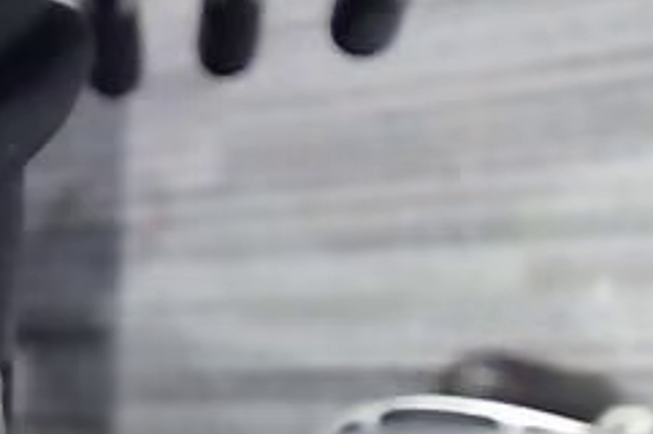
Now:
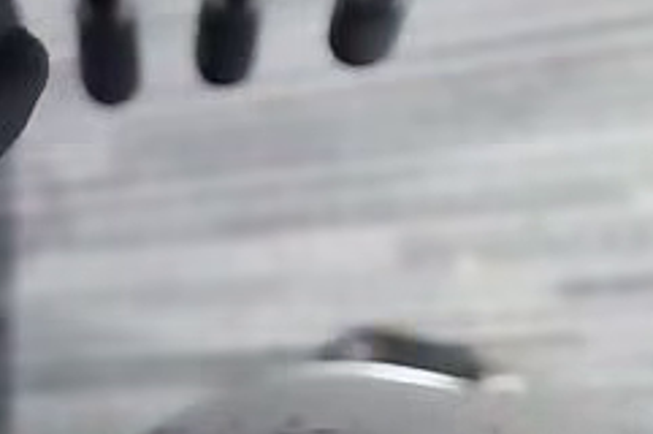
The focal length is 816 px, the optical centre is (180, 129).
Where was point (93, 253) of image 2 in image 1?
[200, 262]
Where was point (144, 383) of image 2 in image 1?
[251, 398]
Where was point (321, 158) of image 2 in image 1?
[441, 172]
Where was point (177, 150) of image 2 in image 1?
[288, 160]
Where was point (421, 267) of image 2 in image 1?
[551, 290]
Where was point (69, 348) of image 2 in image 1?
[174, 358]
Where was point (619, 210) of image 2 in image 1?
out of view
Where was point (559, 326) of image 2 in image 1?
out of view
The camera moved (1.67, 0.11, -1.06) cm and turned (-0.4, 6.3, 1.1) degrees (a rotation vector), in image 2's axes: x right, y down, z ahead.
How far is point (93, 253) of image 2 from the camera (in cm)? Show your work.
In image 1: (200, 262)
Lens distortion: small
Corrected for the turn = (200, 262) rotated by (0.4, -6.3, -1.1) degrees = (113, 257)
Disparity in x = 113 − 93 = 20 px
Pixels from centre = 113 − 180 = -67 px
Depth = (focal length × move right − pixels from centre × move ahead) / disparity = (816 × 1.67 − (-67) × (-1.06)) / 20 = (1362.72 − 71.02) / 20 = 1291.7 / 20 = 64.6 cm
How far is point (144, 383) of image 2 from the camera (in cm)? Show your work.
In image 1: (251, 398)
Lens distortion: small
Corrected for the turn = (251, 398) rotated by (0.4, -6.3, -1.1) degrees = (166, 390)
Disparity in x = 166 − 144 = 22 px
Pixels from centre = 166 − 180 = -14 px
Depth = (focal length × move right − pixels from centre × move ahead) / disparity = (816 × 1.67 − (-14) × (-1.06)) / 22 = (1362.72 − 14.84) / 22 = 1347.88 / 22 = 61.3 cm
